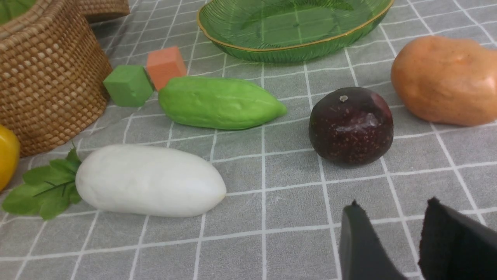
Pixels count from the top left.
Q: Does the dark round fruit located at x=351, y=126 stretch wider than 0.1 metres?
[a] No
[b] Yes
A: a
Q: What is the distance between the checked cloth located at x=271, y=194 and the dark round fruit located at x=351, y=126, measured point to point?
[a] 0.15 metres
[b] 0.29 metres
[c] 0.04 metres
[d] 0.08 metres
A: d
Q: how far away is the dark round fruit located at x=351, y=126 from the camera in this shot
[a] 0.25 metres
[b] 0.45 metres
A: a
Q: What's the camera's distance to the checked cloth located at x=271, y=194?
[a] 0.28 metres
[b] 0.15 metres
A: a
